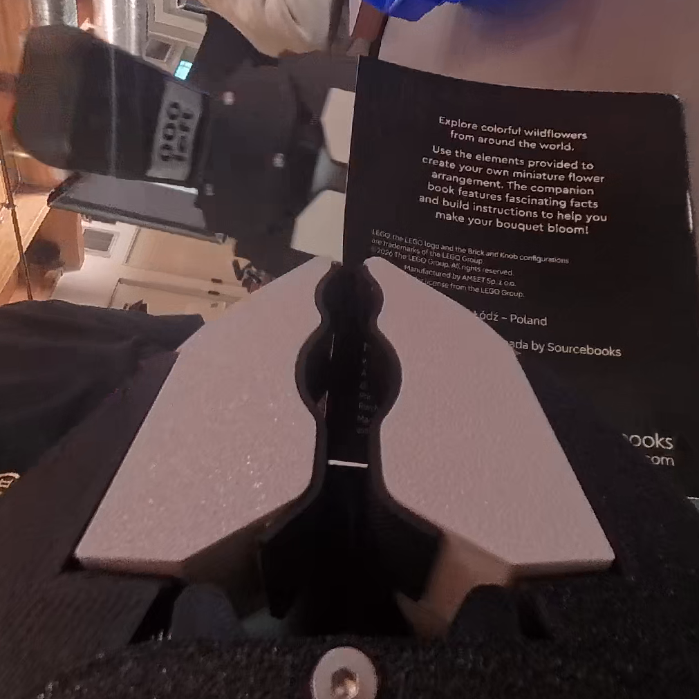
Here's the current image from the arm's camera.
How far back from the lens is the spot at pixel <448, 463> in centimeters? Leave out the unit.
7.8

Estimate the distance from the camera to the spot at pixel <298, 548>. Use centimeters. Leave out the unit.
7.5

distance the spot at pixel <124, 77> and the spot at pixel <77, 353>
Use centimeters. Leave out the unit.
25.1

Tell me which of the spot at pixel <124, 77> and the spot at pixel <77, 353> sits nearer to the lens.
spot at pixel <124, 77>

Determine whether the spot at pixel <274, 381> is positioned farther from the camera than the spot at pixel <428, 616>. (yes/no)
no

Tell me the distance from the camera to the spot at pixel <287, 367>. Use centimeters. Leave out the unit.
9.4

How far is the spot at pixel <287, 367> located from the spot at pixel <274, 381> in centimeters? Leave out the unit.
0.4

